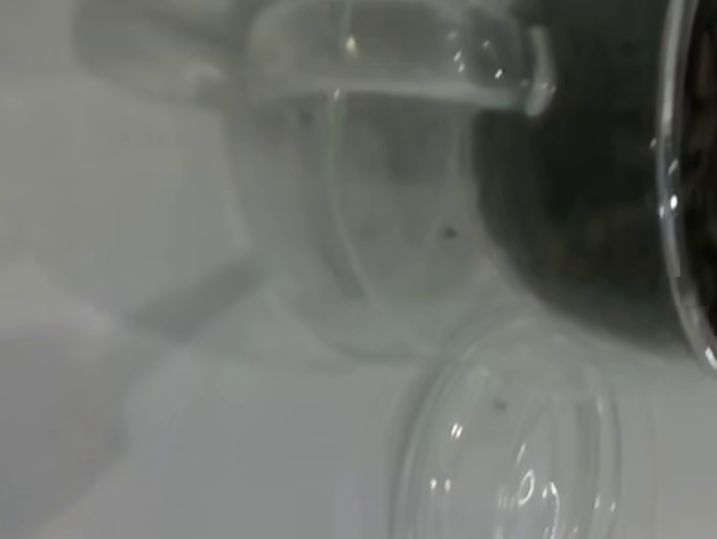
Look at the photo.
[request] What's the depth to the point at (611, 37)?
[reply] 17.6 centimeters
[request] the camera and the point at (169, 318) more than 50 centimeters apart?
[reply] Nope
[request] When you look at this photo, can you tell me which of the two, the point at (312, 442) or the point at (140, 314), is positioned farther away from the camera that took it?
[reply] The point at (312, 442)
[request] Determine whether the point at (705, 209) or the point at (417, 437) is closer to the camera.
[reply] The point at (705, 209)
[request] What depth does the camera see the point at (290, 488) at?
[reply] 22.8 centimeters
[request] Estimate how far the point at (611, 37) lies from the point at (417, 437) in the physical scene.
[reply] 11.4 centimeters
